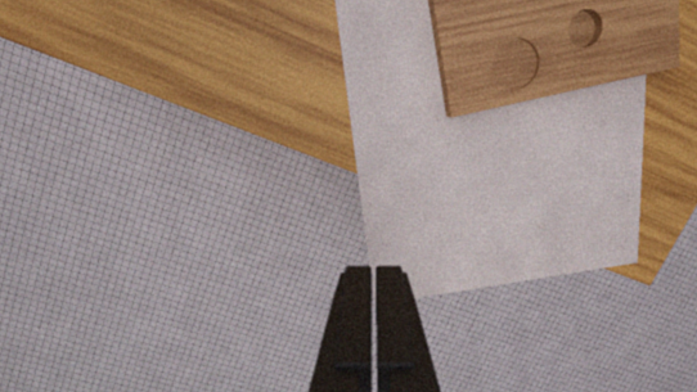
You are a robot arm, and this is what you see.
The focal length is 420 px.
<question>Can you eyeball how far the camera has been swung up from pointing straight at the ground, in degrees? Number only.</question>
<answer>14</answer>
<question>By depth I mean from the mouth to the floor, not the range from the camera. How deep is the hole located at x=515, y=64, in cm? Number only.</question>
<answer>0.4</answer>
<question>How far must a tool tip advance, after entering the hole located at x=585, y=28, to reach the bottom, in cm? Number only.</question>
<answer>1.1</answer>
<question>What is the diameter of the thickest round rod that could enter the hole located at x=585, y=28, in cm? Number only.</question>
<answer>3.1</answer>
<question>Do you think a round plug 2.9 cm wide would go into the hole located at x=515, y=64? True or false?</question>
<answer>true</answer>
